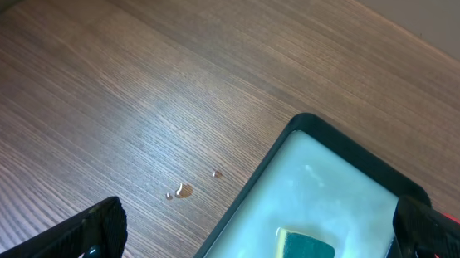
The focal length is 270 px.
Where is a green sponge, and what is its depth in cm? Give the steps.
Location: (301, 250)
Edge pixels: (277, 246), (331, 246)
Size in the image = 331 − 277 = 54 px
True size ≈ 5.5 cm
Distance = focal length × true size ÷ size in the image = 270 × 5.5 ÷ 54 = 27.5 cm
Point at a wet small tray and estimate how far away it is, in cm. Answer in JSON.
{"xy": [321, 190], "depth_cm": 32.5}
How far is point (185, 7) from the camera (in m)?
0.415
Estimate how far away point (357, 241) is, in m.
0.306
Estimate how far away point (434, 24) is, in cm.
43.6
